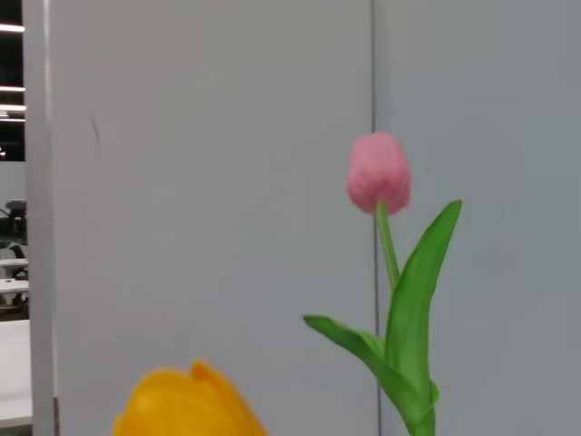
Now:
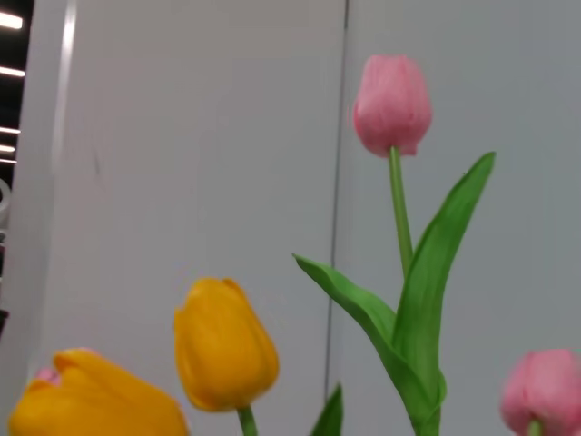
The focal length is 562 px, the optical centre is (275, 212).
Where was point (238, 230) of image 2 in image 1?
[265, 188]
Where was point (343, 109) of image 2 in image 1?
[377, 32]
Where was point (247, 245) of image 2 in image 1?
[277, 205]
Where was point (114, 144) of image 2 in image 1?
[113, 103]
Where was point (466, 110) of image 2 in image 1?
[534, 17]
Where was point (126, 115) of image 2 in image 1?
[122, 67]
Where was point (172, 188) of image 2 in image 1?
[185, 147]
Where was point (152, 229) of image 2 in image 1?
[167, 196]
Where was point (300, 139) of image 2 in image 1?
[329, 74]
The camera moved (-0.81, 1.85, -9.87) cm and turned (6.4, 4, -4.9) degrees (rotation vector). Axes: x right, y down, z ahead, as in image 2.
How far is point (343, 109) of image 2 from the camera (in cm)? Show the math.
In image 1: (377, 32)
Lens distortion: small
Corrected for the turn = (377, 32) rotated by (-6.4, -4, 4.9) degrees = (346, 108)
Parallax in x = 346 - 343 = 3 px, too small to triangulate
Estimated depth ≈ 80.4 cm
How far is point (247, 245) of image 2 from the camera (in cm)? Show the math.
In image 1: (277, 205)
Lens distortion: small
Corrected for the turn = (277, 205) rotated by (-6.4, -4, 4.9) degrees = (236, 266)
Parallax in y = 266 - 245 = 21 px
Pixels from centre = 266 - 212 = 54 px
Depth = (focal length · move down - pixels from centre · move ahead) / parallax = (562 · 1.85 - 54 · (-9.87)) / 21 = (1039.7 - (-532.98)) / 21 = 1572.68 / 21 = 74.9 cm
